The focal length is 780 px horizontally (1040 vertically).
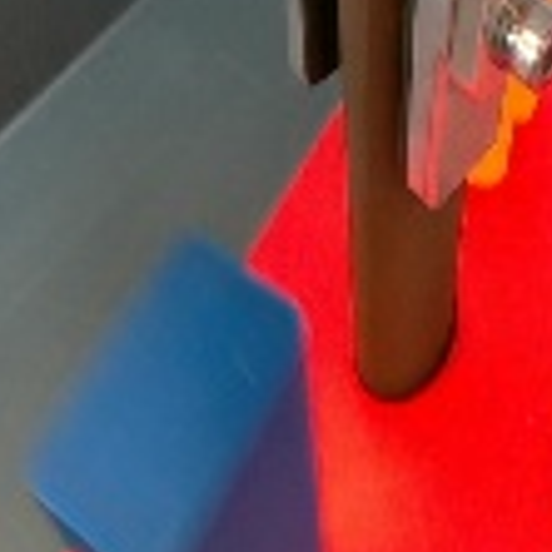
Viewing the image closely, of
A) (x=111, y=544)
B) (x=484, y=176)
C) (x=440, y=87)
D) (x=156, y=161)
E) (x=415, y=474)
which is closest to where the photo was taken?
(x=111, y=544)

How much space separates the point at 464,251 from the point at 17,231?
0.17 metres

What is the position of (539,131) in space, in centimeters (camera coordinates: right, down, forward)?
(8.4, -3.4, 23.8)

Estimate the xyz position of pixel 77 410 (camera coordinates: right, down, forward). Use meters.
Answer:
(-0.024, 0.012, 0.098)

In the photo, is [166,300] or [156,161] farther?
[156,161]

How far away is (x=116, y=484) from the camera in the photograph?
0.09 meters

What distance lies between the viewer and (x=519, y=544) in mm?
185

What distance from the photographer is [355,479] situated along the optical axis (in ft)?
0.65

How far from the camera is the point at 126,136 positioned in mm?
321

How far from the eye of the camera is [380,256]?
0.547 feet

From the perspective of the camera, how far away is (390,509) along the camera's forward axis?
192 mm

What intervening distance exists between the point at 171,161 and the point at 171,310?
216 mm

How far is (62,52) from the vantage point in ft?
1.11

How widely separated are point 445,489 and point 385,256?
0.05m

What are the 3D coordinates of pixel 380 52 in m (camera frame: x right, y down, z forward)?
(0.017, -0.028, 0.127)

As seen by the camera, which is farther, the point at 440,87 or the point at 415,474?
the point at 415,474

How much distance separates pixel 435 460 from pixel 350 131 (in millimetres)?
79

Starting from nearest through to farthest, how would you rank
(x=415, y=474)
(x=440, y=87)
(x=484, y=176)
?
(x=440, y=87), (x=415, y=474), (x=484, y=176)

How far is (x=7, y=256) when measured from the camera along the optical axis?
0.30 meters

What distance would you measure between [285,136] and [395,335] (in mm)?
142

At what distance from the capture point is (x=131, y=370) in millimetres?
100

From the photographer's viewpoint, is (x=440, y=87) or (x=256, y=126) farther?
(x=256, y=126)

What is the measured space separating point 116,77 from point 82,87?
0.048 ft
